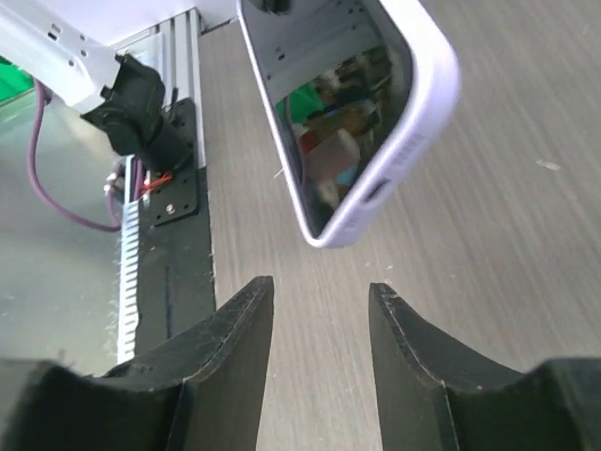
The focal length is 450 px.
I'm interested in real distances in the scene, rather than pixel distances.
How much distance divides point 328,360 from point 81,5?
2.259ft

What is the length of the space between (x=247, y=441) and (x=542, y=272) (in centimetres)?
35.9

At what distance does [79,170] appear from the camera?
2.271 feet

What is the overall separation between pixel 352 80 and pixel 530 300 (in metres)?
0.33

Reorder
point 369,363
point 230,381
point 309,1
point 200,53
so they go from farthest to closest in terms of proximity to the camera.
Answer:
point 200,53, point 369,363, point 309,1, point 230,381

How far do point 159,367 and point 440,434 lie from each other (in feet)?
0.16

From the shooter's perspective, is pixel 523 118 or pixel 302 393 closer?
pixel 302 393

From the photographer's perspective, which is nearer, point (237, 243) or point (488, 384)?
point (488, 384)

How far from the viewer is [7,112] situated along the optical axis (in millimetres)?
847

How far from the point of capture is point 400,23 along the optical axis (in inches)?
3.85

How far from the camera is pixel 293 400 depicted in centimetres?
41.7

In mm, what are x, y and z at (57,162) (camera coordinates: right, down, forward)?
(-379, -98, 721)

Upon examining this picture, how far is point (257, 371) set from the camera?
119 millimetres

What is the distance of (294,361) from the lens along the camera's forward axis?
43.4 cm

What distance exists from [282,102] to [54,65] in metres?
0.38

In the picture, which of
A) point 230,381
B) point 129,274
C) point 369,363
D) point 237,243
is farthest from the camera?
point 129,274

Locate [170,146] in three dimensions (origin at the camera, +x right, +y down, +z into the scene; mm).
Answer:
(-161, -98, 572)

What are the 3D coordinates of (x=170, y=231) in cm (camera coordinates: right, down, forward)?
(-16.0, 0.7, 56.5)

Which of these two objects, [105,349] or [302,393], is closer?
[302,393]

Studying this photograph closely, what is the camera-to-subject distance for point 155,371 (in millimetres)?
74

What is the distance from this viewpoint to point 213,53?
27.60 inches

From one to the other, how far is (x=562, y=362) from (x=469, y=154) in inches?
18.22

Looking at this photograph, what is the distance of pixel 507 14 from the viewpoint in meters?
0.52
